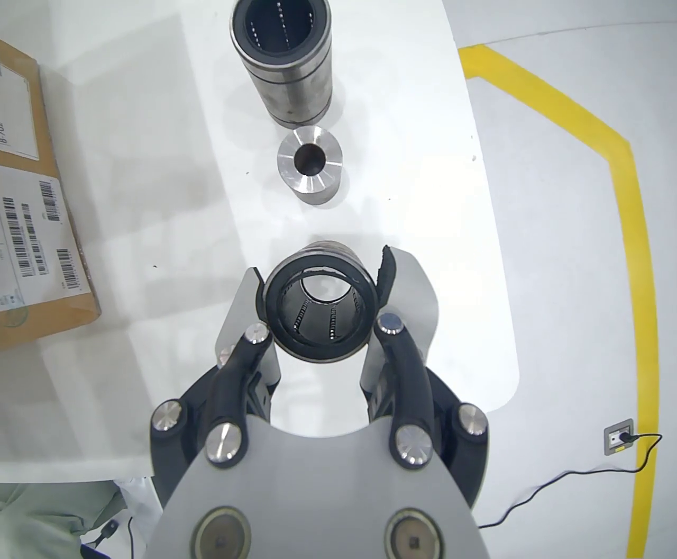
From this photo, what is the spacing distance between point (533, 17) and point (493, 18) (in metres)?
0.137

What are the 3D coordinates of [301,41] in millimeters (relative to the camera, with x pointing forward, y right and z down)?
(150, -19, -144)

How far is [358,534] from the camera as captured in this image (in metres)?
0.044

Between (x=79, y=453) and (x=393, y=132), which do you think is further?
(x=79, y=453)

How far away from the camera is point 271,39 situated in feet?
0.478

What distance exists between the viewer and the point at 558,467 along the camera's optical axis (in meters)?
0.802

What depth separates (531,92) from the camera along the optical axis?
70.6 cm

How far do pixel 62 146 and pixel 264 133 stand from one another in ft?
0.587

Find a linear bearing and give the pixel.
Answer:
(322, 311)

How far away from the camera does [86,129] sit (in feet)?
0.634

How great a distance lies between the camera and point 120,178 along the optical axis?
7.75 inches

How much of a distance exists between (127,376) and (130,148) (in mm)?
197

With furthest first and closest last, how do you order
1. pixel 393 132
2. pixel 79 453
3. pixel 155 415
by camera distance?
pixel 79 453 → pixel 393 132 → pixel 155 415

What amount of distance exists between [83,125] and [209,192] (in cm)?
12.7

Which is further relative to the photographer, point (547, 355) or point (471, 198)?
point (547, 355)

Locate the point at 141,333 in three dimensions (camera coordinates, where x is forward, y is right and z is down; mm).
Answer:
(212, -165, 54)

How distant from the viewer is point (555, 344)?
0.775 m

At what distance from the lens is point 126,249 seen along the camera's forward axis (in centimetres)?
20.4
